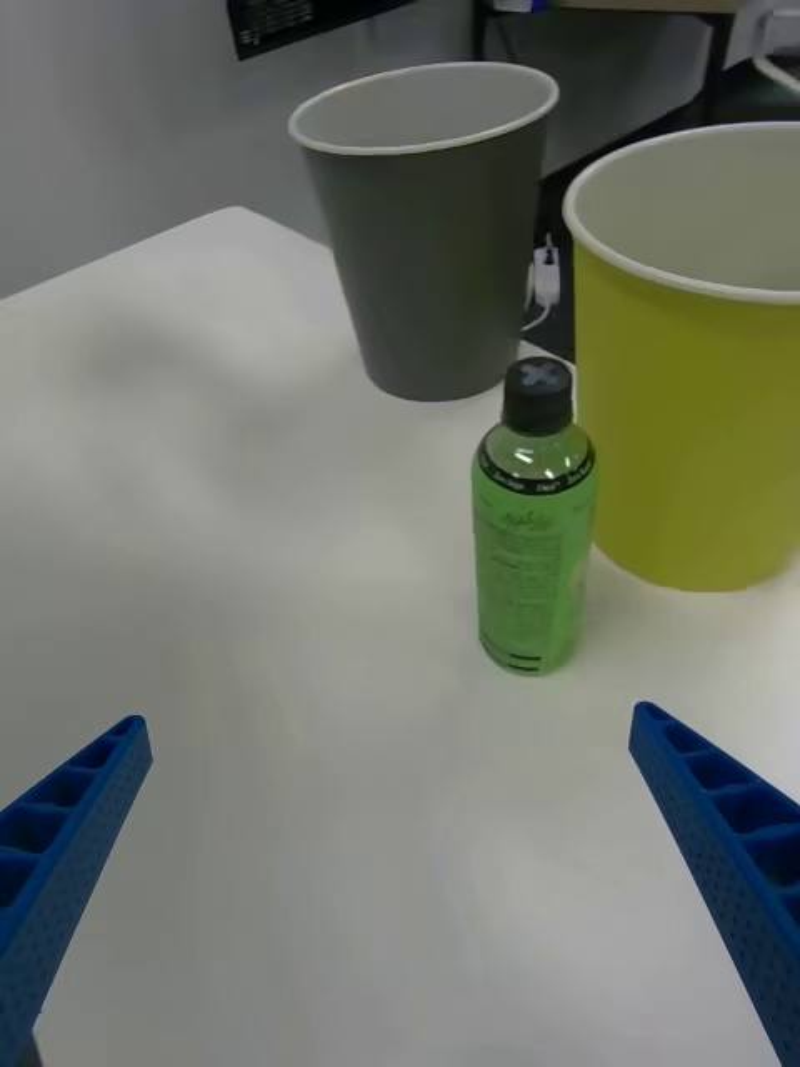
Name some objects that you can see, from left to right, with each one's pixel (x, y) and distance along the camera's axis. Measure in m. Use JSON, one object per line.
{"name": "dark gray cup", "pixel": [427, 179], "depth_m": 0.452}
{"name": "green bottle", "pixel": [534, 477], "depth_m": 0.299}
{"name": "white cable connector", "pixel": [544, 272], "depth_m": 2.158}
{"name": "yellow cup", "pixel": [687, 244], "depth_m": 0.428}

